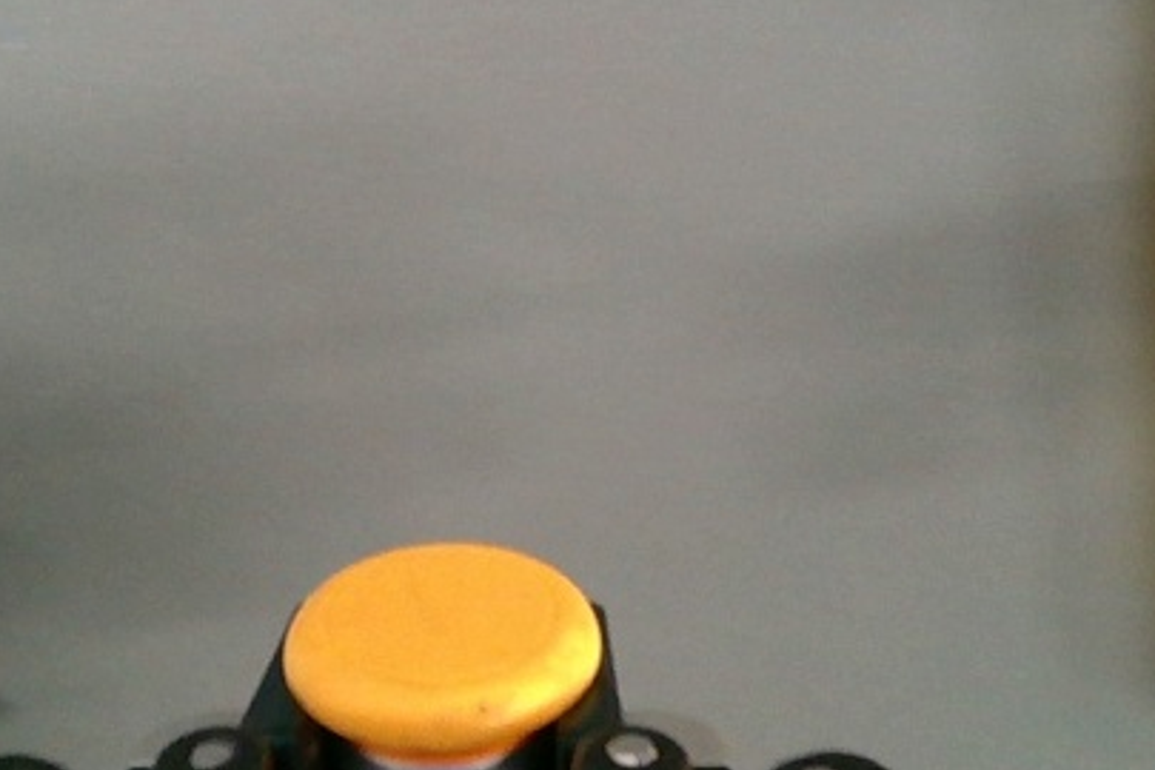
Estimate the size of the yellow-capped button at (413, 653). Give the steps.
Real size ≈ 3.9 cm
Opposite edges: (283, 653), (603, 653)
Size in pixels = 603 - 283 = 320 px
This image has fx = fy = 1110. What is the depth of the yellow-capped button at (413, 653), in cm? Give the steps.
Depth = focal length · real size / size in pixels = 1110 · 3.9 / 320 = 13.5 cm
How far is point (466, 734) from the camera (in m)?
0.119
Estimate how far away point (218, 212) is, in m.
0.323
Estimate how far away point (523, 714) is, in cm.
12.1
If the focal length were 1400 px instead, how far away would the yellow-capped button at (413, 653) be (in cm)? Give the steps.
Depth = focal length · real size / size in pixels = 1400 · 3.9 / 320 = 17.1 cm
